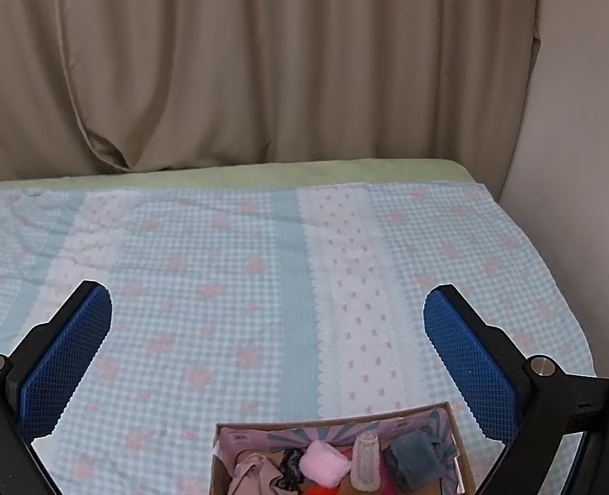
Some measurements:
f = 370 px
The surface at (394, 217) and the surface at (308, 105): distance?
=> 37.6 centimeters.
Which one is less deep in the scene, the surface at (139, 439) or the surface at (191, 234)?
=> The surface at (139, 439).
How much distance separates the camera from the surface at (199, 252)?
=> 82.4 centimeters.
